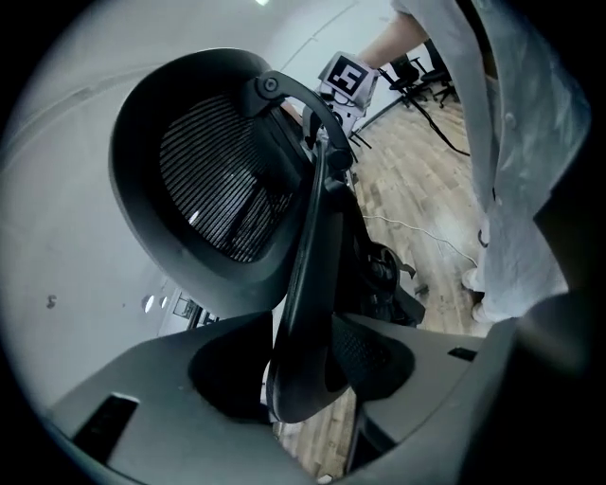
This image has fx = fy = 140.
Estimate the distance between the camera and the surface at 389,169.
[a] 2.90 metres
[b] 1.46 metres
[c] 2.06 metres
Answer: b
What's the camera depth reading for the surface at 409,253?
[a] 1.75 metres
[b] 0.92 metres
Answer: b
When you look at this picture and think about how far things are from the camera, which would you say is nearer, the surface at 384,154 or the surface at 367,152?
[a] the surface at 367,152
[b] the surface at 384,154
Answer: b
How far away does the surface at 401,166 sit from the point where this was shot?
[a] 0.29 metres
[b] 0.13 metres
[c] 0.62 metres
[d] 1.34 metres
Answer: d
